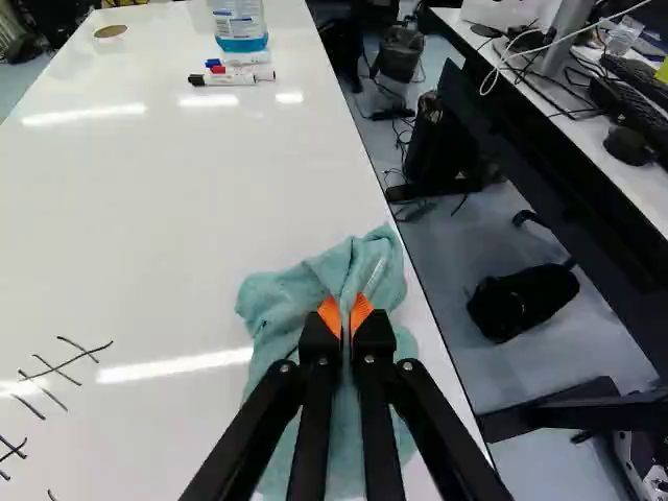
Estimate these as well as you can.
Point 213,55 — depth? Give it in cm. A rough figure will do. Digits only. 52
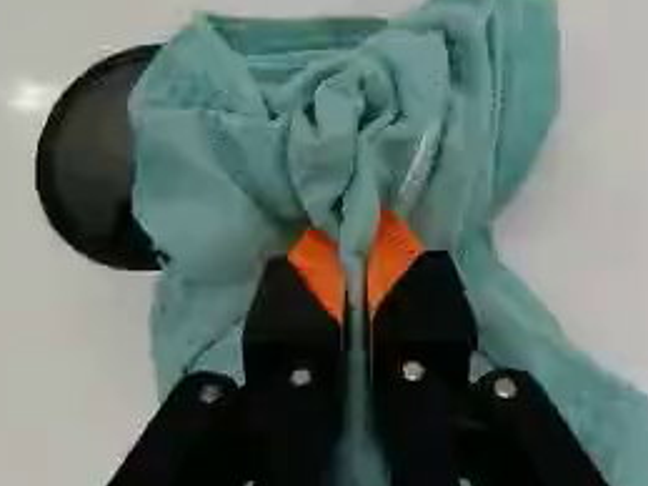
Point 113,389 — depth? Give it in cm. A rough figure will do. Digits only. 22
